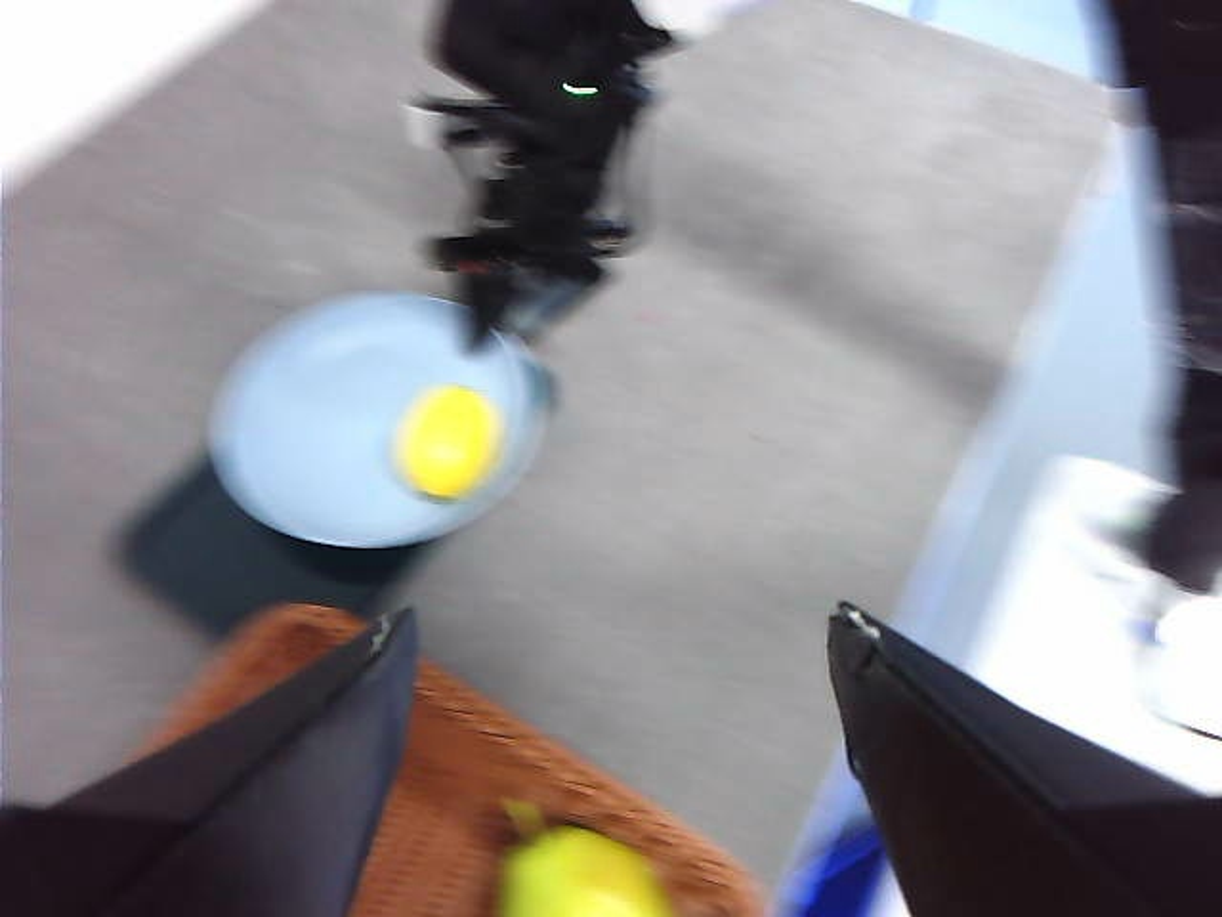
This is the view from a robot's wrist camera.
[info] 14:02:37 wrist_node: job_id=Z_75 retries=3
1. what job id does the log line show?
the log line shows job id Z_75.
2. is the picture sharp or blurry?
it's pretty blurry, like the camera was moving when it was taken.
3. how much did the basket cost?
can't tell from a photo
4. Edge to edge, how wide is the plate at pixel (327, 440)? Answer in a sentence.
From the image, the width of the plate at pixel (327, 440) is estimated at 23.7 cm.
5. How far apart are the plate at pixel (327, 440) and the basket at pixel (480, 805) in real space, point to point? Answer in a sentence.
The actual distance between the plate at pixel (327, 440) and the basket at pixel (480, 805) is close to 26.8 cm.
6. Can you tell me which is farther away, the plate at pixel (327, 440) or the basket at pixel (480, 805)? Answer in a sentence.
From the camera's viewpoint, the farther of the plate at pixel (327, 440) and the basket at pixel (480, 805) is the plate.
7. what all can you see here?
a light blue dish with a round yellow thing in it, a brown basket holding a yellow-green fruit, a black robot arm, dark gripper fingers and a grey surface.
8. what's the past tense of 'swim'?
swam
